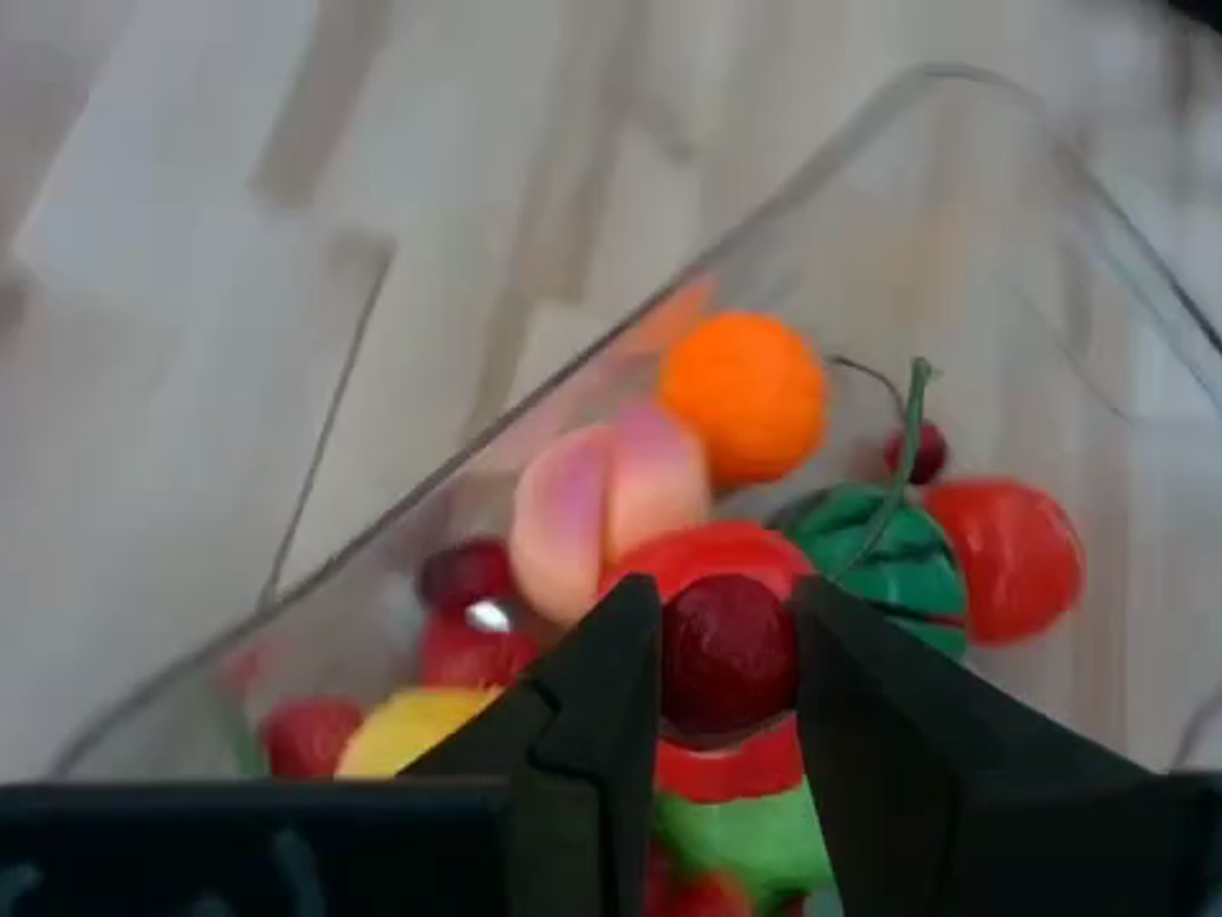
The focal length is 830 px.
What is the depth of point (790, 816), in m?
0.20
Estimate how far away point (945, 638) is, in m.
0.21
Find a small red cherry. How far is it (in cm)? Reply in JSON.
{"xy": [467, 576], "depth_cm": 22.1}
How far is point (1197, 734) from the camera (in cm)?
31.4
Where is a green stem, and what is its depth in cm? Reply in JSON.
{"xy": [874, 533], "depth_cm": 21.5}
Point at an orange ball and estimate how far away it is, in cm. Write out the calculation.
Pixel: (744, 373)
Edge pixels: (702, 324), (798, 465)
Size in the image = √((798 − 702)² + (465 − 324)²) = 171 px
Physical size ≈ 5.2 cm
Distance = focal length × physical size / size in the image = 830 × 5.2 / 171 = 25.2 cm
